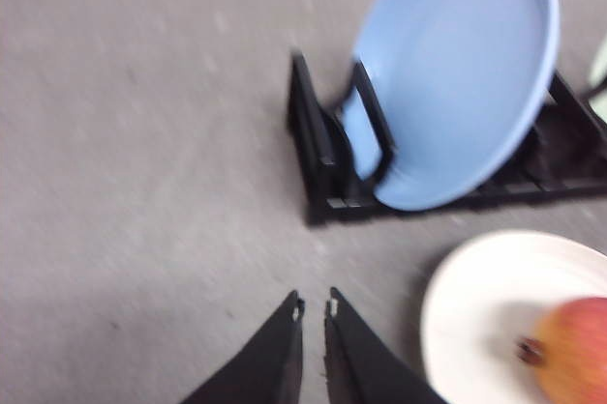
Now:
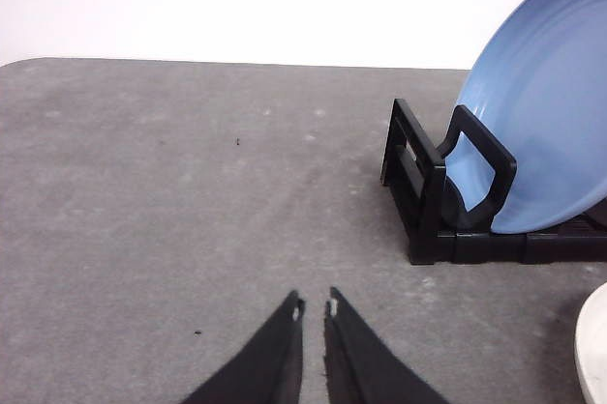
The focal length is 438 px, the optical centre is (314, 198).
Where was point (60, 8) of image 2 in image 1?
out of view
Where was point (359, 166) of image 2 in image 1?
[264, 107]
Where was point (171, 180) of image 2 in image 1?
[63, 139]
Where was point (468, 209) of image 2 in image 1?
[357, 171]
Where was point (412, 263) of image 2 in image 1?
[309, 228]
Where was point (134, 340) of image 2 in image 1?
[56, 341]
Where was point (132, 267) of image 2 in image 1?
[39, 259]
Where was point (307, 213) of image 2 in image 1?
[212, 175]
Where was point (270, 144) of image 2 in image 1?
[169, 78]
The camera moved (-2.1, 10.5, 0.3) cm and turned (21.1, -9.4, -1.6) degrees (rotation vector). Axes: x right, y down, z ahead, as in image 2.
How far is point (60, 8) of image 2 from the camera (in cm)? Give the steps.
Match in image 1: out of view, so can't triangulate
Estimated depth ≈ 65.6 cm
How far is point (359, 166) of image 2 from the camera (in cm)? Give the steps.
Match in image 1: (264, 107)
Lens distortion: small
Corrected for the turn = (264, 107) rotated by (-21.1, 9.4, 1.6) degrees = (337, 270)
Disparity in y = 270 - 166 = 104 px
Pixels from centre = 270 - 198 = 72 px
Depth = (focal length · move down - pixels from centre · move ahead) / disparity = (438 · 10.5 - 72 · 0.3) / 104 = (4599 - 21.6) / 104 = 4577.4 / 104 = 44.0 cm
